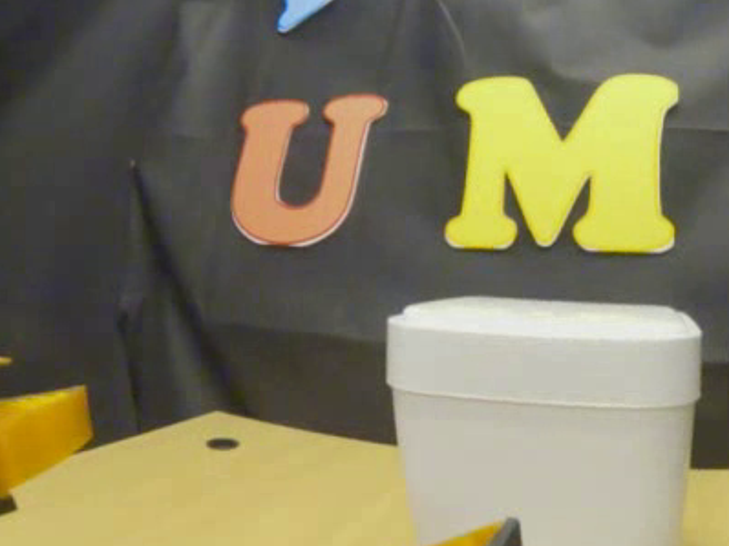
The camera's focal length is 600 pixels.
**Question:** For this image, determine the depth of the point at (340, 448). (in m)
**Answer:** 0.905

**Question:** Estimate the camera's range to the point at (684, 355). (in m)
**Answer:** 0.290

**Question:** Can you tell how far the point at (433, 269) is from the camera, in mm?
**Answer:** 901

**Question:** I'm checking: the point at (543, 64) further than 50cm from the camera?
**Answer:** yes

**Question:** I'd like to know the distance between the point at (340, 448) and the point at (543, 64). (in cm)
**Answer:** 74.6

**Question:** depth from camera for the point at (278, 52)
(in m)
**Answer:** 1.103

